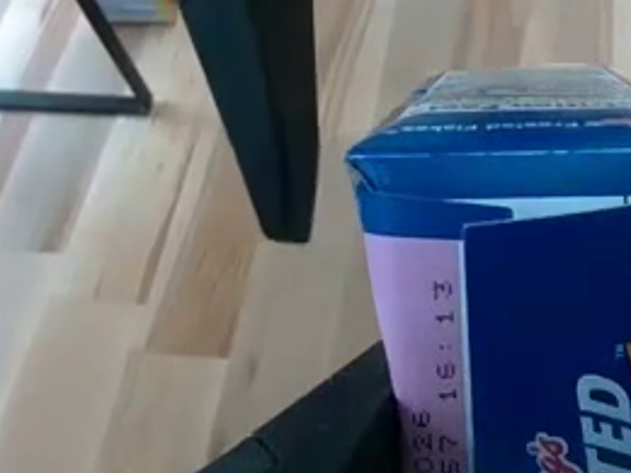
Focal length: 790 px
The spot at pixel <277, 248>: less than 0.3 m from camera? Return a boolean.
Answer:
False
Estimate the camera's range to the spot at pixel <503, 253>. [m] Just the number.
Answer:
0.078
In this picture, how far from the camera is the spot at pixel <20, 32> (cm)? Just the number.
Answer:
47.9
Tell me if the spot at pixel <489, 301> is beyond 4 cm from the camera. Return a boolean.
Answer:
True
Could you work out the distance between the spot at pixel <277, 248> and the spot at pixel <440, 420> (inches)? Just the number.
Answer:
11.6
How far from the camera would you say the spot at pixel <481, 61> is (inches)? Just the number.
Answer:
16.1
